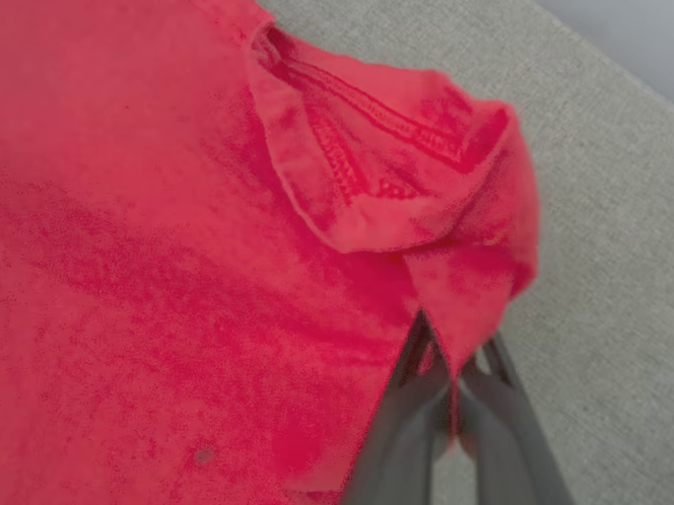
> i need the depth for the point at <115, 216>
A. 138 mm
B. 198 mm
B
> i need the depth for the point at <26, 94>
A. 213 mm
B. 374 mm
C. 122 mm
A
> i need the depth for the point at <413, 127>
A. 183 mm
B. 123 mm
A
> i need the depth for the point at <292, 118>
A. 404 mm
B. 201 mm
B
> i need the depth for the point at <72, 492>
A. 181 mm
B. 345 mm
A
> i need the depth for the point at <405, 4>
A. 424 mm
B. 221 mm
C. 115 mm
B
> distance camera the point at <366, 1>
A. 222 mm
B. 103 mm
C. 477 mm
A
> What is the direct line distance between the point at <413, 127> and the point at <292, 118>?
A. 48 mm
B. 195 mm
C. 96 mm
A
